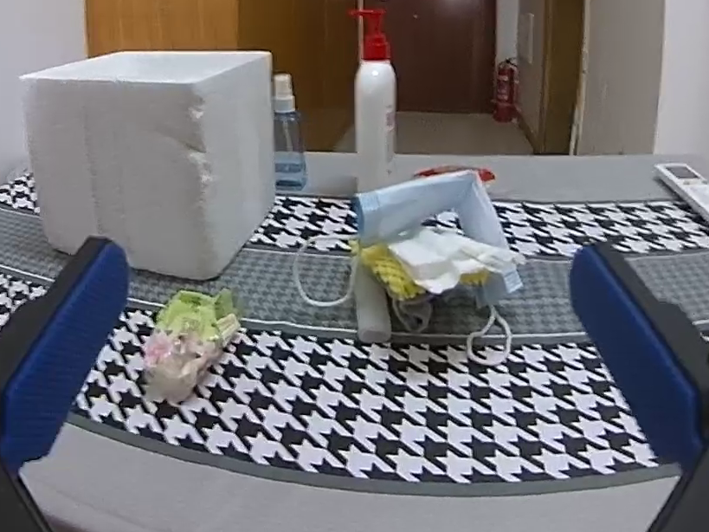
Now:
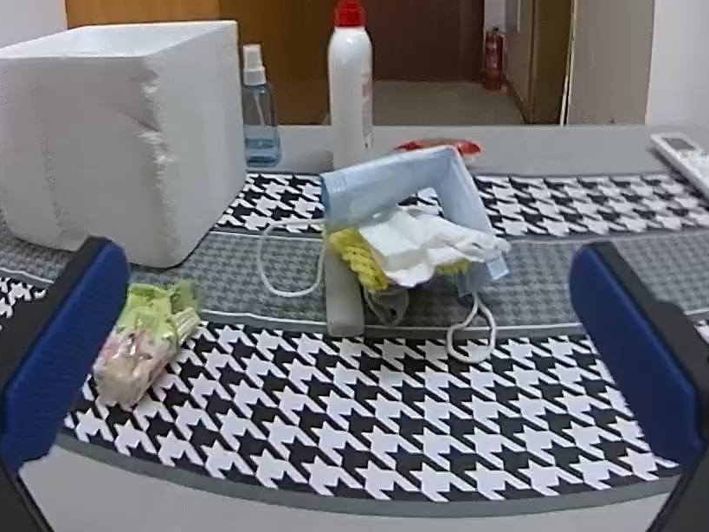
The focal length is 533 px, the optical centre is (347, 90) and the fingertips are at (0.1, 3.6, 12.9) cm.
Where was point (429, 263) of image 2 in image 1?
[455, 272]
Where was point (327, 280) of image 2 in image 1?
[357, 292]
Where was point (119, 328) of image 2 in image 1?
[167, 330]
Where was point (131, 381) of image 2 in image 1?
[180, 378]
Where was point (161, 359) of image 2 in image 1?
[207, 359]
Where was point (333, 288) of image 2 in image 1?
[363, 299]
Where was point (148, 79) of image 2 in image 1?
[196, 104]
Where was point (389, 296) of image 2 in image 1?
[415, 305]
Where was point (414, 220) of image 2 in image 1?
[438, 236]
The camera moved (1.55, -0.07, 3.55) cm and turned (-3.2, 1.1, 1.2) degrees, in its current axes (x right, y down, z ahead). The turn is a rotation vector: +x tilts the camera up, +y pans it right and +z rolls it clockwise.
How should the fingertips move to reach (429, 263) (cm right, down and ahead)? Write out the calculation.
Same point in image 1: (455, 272)
Lens distortion: too large to triangulate
Estimated depth ≈ 25.5 cm
Right of the camera ≈ 4.1 cm
Down from the camera ≈ 8.7 cm
Offset = (right, down, depth) − fingertips = (4.1, 8.7, 25.5) − (0.1, 3.6, 12.9) = (4.0, 5.1, 12.6) cm
If I closed now, would that point be between the fingertips? no
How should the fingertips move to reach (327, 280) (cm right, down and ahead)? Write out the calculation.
Same point in image 1: (357, 292)
Lens distortion: small
Without the rotation = (357, 292) rotated by (3.2, -1.1, -1.2) degrees = (351, 258)
Disparity in x = 351 − 327 = 24 px
Pixels from centre = 351 − 347 = 4 px
Depth = (focal length × move right − pixels from centre × move ahead) ÷ disparity = (533 × 1.55 − 4 × 3.55) ÷ 24 = (826.15 − 14.2) ÷ 24 = 811.95 ÷ 24 = 33.8 cm
Right of the camera ≈ -1.3 cm
Down from the camera ≈ 12.6 cm
Offset = (right, down, depth) − fingertips = (-1.3, 12.6, 33.8) − (0.1, 3.6, 12.9) = (-1.4, 9.0, 20.9) cm
If I closed now, would that point be between the fingertips? no
